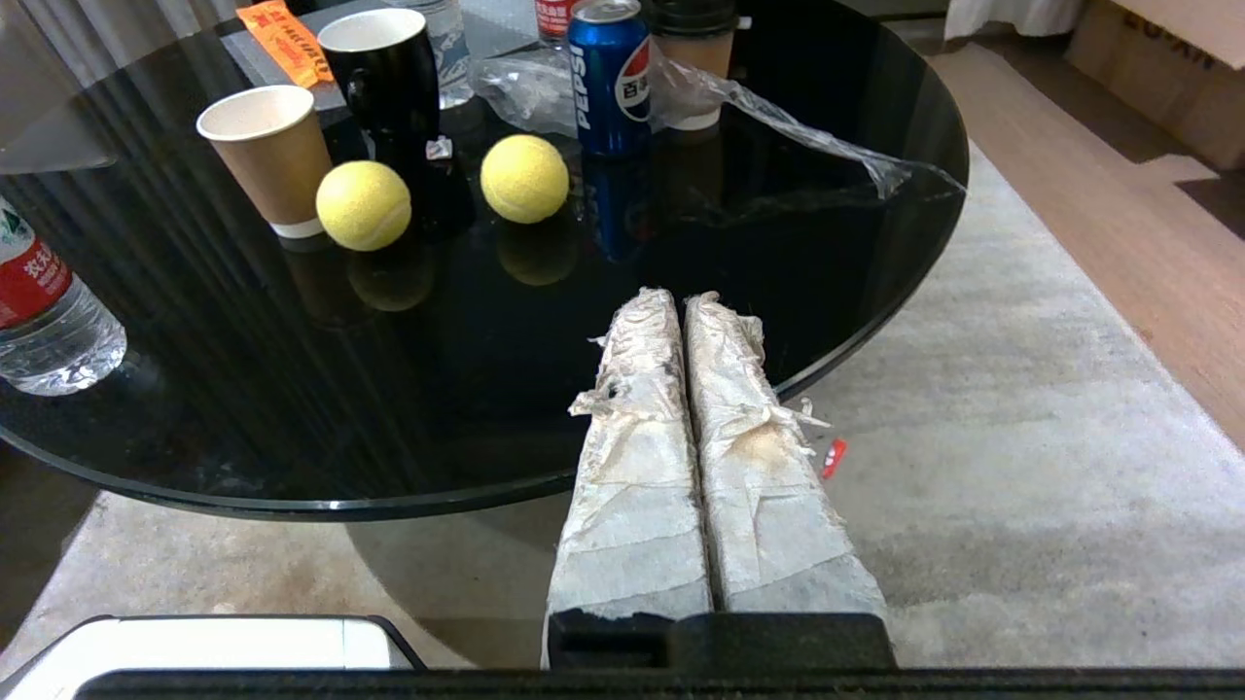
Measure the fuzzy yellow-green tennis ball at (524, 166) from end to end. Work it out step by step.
True size ≈ 6.4 cm
Endpoints: (524, 135), (524, 223)
Size in the image = 223 - 135 = 88 px
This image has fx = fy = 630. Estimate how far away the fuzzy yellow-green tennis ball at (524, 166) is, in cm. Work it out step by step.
Depth = focal length × true size / size in the image = 630 × 6.4 / 88 = 45.8 cm
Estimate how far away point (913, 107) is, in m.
0.583
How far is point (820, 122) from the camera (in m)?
0.577
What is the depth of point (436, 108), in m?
0.572
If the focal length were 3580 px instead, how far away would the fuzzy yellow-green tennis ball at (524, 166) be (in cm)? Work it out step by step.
Depth = focal length × true size / size in the image = 3580 × 6.4 / 88 = 260.4 cm
